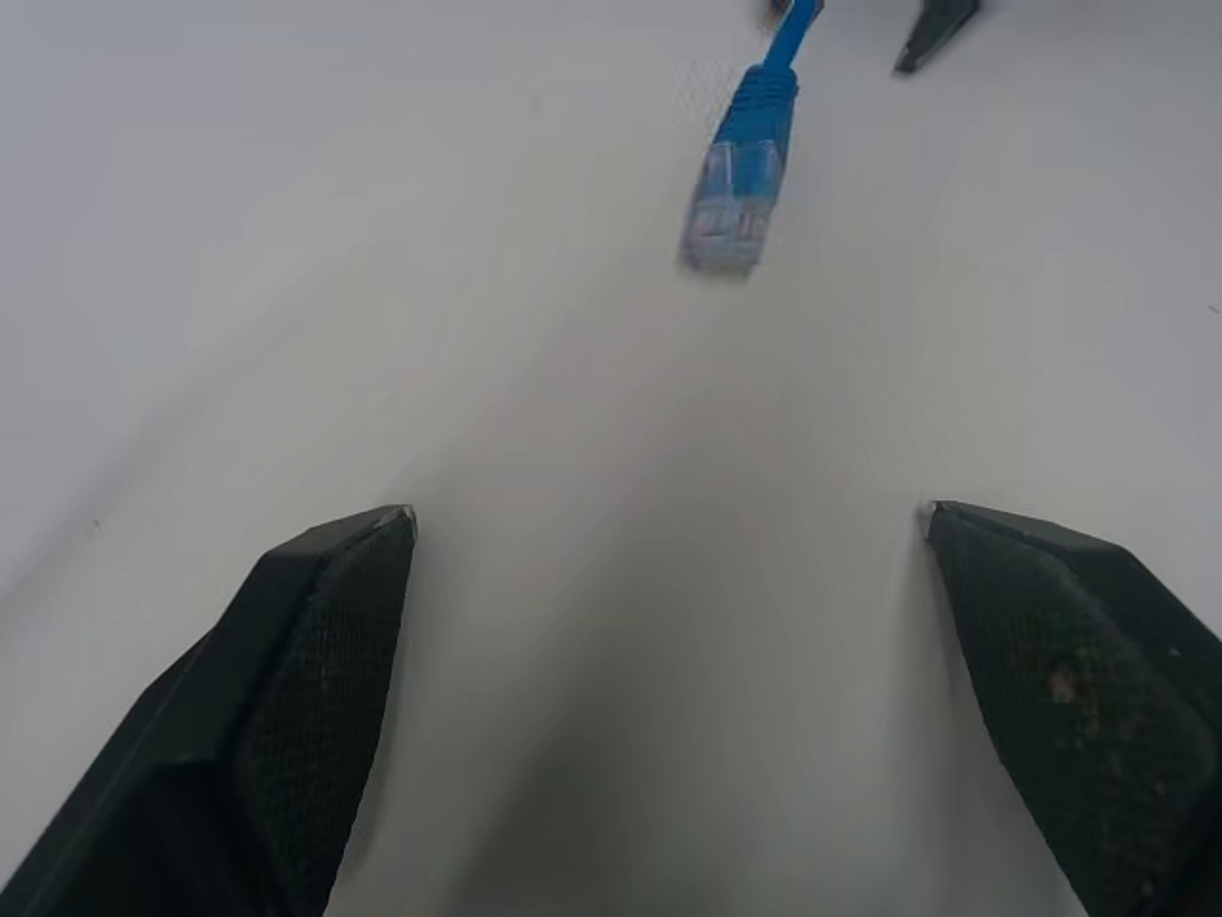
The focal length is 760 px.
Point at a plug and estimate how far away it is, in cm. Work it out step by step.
Location: (736, 193)
Edge pixels: (706, 159), (781, 179)
Span in the image = √((781 - 706)² + (179 - 159)²) = 78 px
Physical span ≈ 1.3 cm
Depth = focal length · physical span / span in the image = 760 · 1.3 / 78 = 12.7 cm
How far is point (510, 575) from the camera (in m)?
0.10
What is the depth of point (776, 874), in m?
0.08
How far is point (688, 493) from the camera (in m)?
0.10
